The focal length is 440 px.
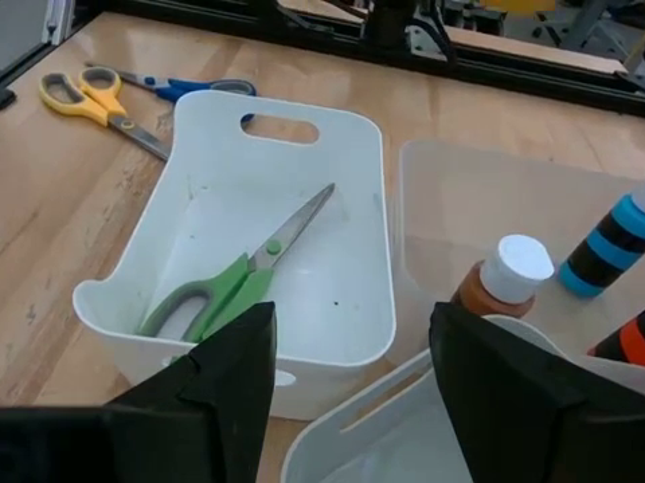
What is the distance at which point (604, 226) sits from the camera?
0.972 feet

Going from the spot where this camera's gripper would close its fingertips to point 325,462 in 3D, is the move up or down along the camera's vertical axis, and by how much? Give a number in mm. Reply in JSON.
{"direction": "down", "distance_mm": 84}

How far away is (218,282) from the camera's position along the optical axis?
0.268m

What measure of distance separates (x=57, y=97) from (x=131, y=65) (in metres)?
0.096

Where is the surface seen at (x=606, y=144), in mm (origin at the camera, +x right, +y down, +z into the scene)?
(324, -111, 503)

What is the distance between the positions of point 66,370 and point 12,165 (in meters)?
0.193

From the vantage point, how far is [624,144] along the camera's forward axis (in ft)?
1.669

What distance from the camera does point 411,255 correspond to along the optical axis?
0.332 meters

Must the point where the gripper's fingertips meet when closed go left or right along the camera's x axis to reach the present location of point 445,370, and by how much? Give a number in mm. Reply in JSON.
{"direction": "right", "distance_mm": 19}

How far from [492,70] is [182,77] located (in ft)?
1.237

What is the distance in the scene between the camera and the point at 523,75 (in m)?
0.554

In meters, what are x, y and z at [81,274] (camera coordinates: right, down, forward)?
(-0.155, 0.021, 0.273)

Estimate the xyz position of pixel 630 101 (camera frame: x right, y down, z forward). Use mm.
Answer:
(388, -177, 556)

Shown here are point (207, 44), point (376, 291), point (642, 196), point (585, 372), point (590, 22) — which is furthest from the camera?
point (590, 22)

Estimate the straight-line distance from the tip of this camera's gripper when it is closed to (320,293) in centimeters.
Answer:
17.9

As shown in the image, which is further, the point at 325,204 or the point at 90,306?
the point at 325,204

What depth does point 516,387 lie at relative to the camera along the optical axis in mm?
69

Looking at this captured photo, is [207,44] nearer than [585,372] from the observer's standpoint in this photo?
No

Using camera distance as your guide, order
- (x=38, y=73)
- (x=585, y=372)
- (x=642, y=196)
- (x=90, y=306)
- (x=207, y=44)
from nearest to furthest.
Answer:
1. (x=585, y=372)
2. (x=90, y=306)
3. (x=642, y=196)
4. (x=38, y=73)
5. (x=207, y=44)

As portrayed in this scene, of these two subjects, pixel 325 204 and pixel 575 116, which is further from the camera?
pixel 575 116

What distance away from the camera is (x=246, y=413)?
77 millimetres

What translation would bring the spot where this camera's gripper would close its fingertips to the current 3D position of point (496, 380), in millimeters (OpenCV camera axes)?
(23, 5, -34)

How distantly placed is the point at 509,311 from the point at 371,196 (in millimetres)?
115

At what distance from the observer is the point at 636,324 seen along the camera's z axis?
25.0cm

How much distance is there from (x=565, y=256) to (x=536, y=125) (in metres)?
0.221

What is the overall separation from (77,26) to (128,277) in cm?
42.4

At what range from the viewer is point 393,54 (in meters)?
0.544
